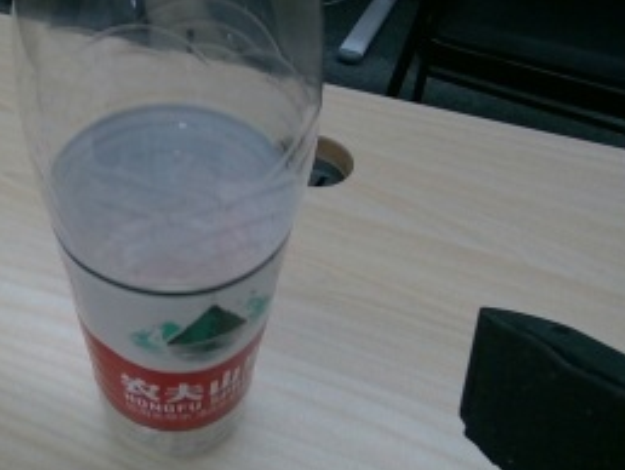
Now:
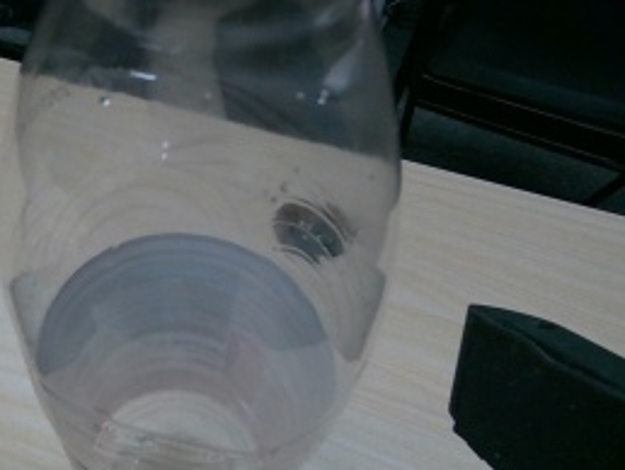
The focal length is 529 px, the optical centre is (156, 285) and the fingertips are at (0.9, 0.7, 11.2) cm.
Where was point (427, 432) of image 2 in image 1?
[413, 335]
